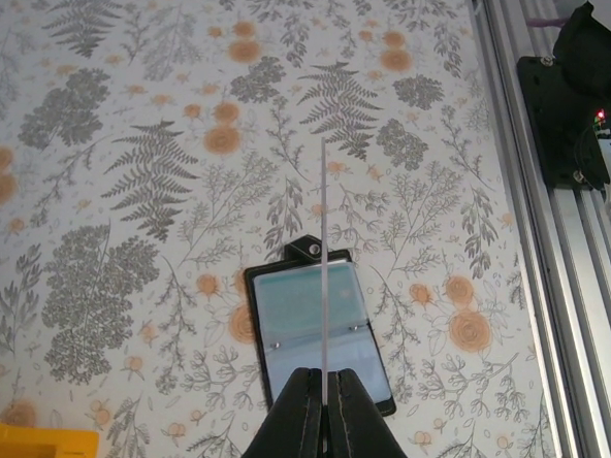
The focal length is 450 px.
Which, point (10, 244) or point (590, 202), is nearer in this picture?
point (10, 244)

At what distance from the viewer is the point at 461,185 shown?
0.49 m

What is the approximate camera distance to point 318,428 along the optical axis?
71mm

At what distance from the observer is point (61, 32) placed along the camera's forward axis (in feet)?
1.91

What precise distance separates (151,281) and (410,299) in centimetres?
24.7

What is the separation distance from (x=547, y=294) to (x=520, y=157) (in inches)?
6.58

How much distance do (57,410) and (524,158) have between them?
1.744 ft

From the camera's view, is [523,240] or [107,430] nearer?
[107,430]

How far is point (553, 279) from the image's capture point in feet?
1.44

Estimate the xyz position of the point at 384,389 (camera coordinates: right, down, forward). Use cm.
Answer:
(6.8, 13.8, 38.1)

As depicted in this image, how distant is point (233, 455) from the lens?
35.7cm

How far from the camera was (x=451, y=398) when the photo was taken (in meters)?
0.38

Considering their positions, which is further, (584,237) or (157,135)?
(157,135)

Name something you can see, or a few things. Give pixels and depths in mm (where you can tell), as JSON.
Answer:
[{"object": "aluminium rail", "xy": [590, 296], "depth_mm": 426}, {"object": "thin pale credit card", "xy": [322, 255]}]

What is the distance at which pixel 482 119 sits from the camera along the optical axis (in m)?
0.54

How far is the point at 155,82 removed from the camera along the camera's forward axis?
0.55 metres

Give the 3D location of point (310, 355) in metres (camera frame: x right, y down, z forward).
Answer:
(0.004, 0.112, 0.395)

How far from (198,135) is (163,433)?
1.015 feet
